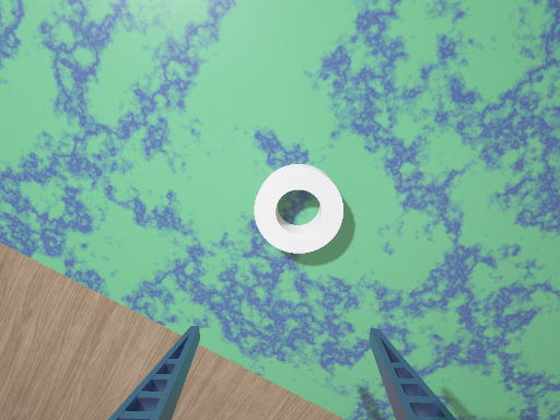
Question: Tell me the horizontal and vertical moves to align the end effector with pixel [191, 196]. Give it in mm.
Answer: 71 left / 11 up

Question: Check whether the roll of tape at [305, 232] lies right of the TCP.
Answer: Yes

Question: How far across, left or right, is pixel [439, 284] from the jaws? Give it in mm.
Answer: 122 right

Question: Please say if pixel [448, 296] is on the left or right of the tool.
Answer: right

